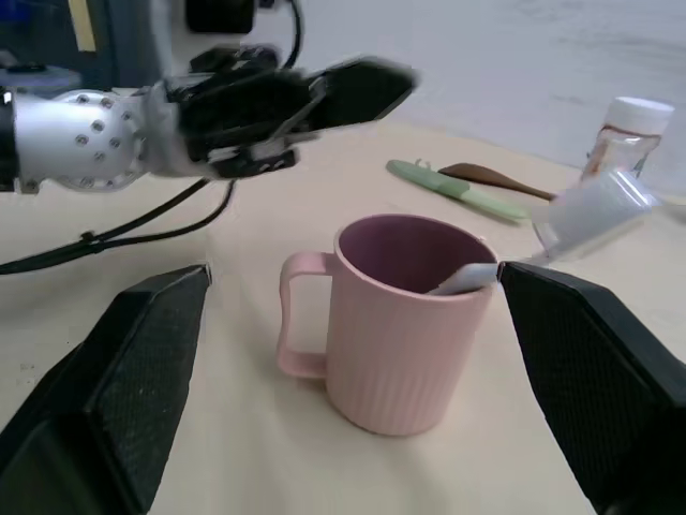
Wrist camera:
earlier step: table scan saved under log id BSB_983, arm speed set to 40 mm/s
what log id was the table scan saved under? BSB_983
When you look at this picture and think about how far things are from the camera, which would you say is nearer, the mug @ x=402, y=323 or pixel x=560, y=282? pixel x=560, y=282
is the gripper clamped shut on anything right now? no, its jaws are wide open
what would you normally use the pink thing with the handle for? drinking coffee or tea
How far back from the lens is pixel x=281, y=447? 8.2 inches
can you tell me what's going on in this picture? open black gripper jaws are on either side of a pink mug on a pale table, with another robot arm, a white-capped clear bottle and a few utensils behind it.
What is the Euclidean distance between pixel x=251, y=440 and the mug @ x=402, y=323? 3.9 inches
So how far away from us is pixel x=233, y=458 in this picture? 8.0 inches
